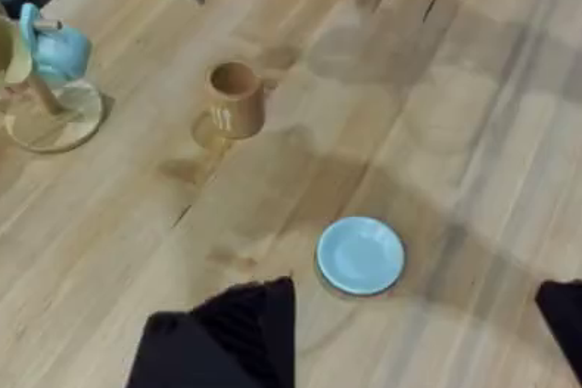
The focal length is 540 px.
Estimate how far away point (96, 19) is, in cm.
64.8
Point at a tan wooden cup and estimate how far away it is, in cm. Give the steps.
Location: (235, 84)
Endpoints: (233, 61), (238, 137)
Span in the image = sqrt((238 - 233)^2 + (137 - 61)^2) = 76 px
Real span ≈ 7.6 cm
Distance = focal length * real span / span in the image = 540 * 7.6 / 76 = 54.0 cm
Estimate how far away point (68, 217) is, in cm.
51.9
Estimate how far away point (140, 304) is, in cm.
47.7
